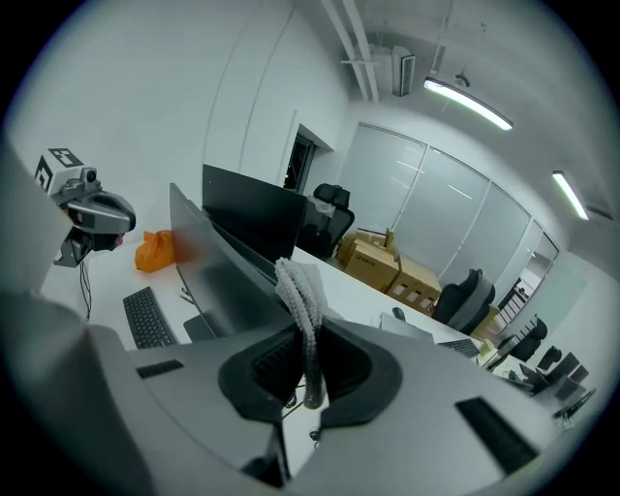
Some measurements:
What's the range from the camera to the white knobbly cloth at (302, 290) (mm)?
Roughly 93 mm
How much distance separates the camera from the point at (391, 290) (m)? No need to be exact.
Roughly 1.90 m
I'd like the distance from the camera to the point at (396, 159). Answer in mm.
Roughly 1921 mm
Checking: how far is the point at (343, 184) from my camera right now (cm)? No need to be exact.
Roughly 241 cm
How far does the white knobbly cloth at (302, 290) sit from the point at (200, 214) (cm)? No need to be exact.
Roughly 23 cm
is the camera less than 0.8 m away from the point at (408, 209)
No
